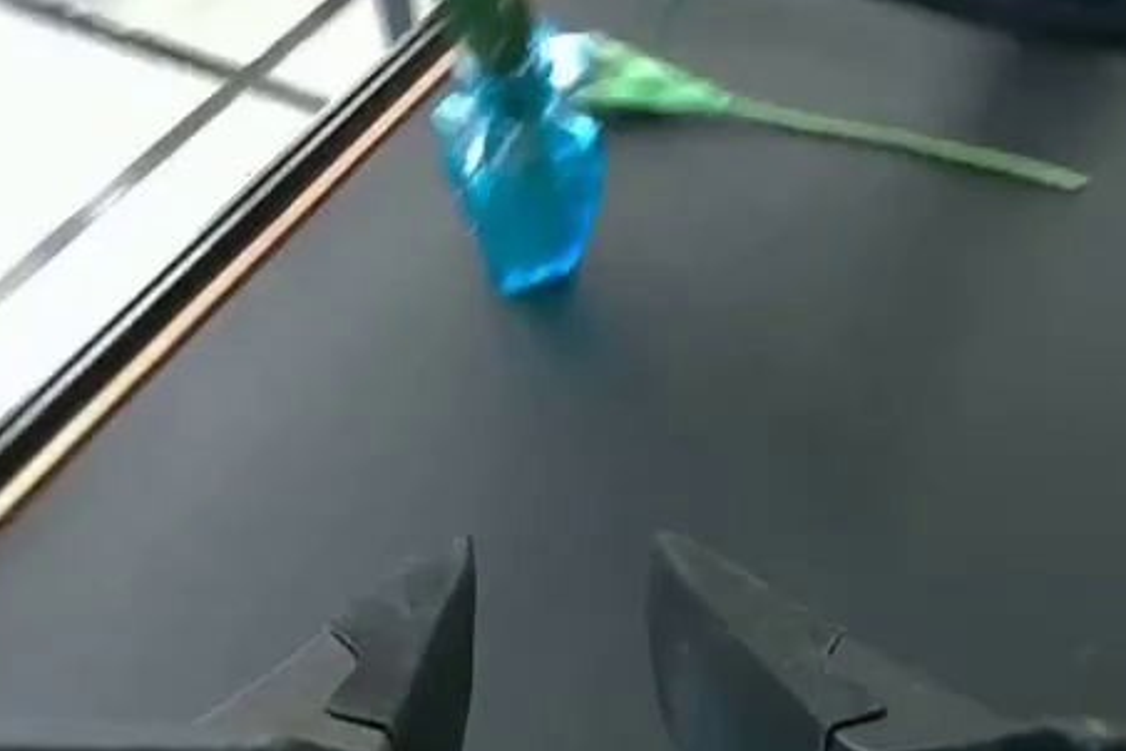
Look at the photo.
The width across the blue vase works out to 7.4 cm.
